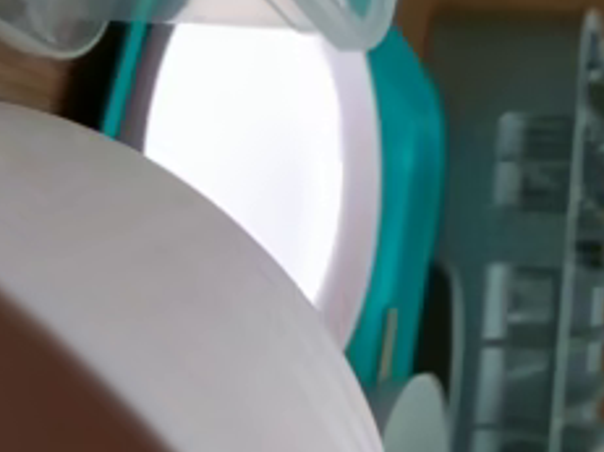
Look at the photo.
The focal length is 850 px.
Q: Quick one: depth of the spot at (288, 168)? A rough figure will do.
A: Around 38cm.
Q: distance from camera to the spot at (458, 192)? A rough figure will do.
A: It's 54cm away.
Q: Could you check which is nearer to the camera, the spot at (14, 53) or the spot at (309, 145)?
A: It looks like the spot at (14, 53) is nearer.
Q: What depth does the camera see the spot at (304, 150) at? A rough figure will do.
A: The camera is 38cm from the spot at (304, 150).
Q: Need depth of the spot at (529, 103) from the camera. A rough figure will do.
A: Depth: 52cm.
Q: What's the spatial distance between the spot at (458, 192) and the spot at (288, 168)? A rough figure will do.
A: Best guess: 19cm.
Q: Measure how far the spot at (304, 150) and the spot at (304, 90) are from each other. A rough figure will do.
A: Somewhere around 3cm.
